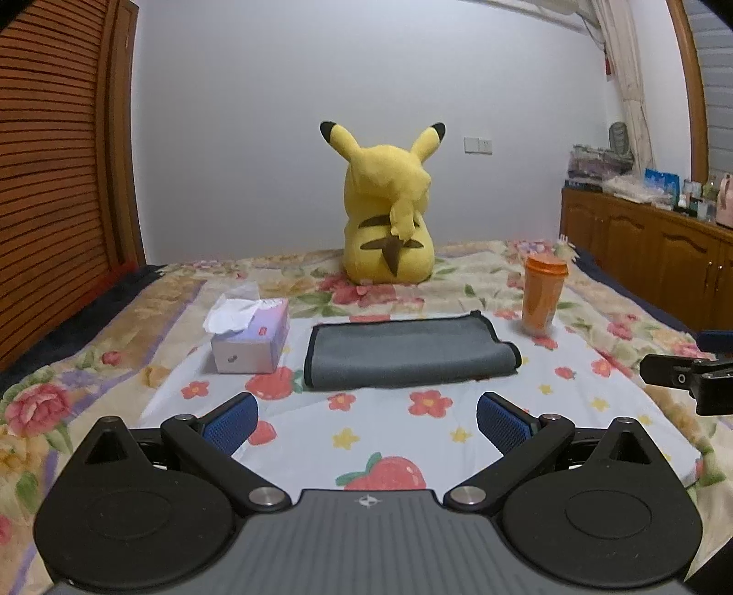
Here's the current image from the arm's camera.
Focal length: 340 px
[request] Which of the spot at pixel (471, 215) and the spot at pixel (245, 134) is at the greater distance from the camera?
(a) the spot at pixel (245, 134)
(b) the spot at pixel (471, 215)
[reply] (b) the spot at pixel (471, 215)
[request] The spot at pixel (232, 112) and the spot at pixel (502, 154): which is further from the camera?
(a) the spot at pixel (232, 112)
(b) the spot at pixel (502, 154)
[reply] (b) the spot at pixel (502, 154)
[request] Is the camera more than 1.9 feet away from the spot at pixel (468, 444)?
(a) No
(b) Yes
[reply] (a) No
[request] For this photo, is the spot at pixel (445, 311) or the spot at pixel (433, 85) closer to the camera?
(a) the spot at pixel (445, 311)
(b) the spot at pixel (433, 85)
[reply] (a) the spot at pixel (445, 311)
